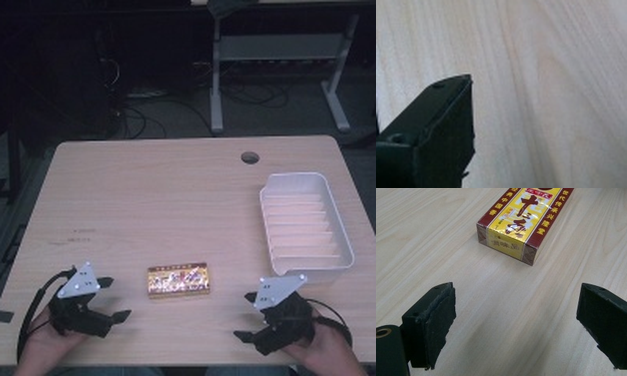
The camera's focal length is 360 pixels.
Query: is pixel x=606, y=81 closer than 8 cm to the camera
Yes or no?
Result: no
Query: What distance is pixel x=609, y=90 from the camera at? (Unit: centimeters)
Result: Pixel x=609, y=90 sits about 14.0 cm away.
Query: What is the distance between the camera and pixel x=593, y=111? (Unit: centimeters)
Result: 13.8 cm or so.
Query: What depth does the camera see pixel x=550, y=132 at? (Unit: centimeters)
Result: The depth is 13.7 cm.
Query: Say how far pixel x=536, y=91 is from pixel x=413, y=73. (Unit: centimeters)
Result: roughly 5.2 cm
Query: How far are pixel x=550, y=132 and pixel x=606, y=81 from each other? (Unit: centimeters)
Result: They're about 3.1 cm apart.
